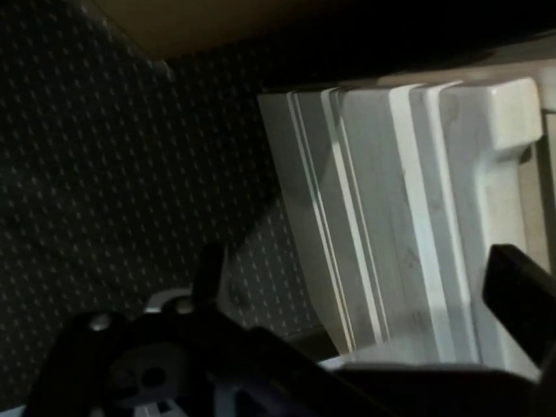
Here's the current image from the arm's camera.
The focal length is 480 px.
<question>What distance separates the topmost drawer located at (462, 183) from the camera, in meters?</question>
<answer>0.207 m</answer>
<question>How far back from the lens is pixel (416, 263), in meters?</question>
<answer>0.286 m</answer>
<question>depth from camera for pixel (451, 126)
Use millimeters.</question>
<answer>202 mm</answer>
